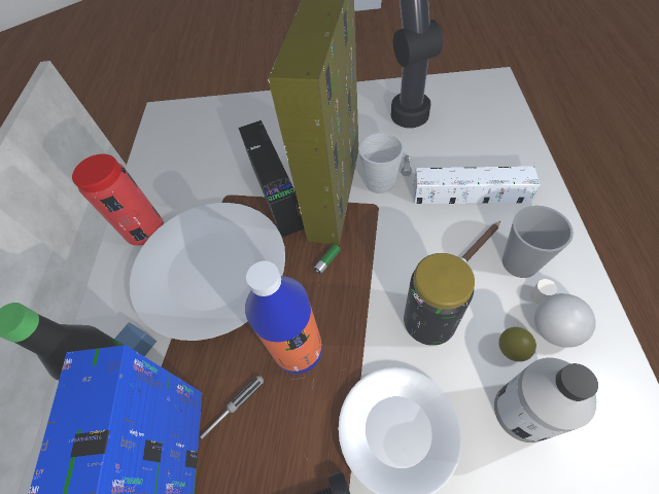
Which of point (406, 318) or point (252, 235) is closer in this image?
point (406, 318)

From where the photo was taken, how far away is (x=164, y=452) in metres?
0.400

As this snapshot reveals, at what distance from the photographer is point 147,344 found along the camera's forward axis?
548 mm

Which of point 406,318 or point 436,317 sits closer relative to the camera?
point 436,317

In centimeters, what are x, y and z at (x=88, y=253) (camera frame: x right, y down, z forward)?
(-52.6, 1.5, 86.0)

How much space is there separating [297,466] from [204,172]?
0.519 m

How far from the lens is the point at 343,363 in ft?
1.716

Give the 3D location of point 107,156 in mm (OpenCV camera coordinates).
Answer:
(-313, -127, 558)

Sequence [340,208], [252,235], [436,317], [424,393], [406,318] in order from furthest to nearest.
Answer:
[252,235], [340,208], [406,318], [424,393], [436,317]

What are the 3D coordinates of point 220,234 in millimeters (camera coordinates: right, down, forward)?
(-179, -21, 650)

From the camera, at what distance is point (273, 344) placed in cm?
42.1

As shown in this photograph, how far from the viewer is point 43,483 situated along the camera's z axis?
11.82 inches

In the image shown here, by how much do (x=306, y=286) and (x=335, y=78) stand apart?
290mm

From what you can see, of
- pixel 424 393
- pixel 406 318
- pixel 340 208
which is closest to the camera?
pixel 424 393

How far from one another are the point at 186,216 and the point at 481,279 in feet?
1.560

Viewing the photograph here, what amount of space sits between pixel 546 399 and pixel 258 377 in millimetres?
328

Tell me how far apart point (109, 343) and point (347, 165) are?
1.308ft

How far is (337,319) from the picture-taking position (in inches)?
21.93

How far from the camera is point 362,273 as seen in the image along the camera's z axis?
0.593 m

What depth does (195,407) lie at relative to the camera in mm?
490

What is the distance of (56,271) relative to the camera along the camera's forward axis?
2.507 ft

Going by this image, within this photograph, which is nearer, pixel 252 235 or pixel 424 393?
pixel 424 393

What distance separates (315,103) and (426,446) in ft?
1.321
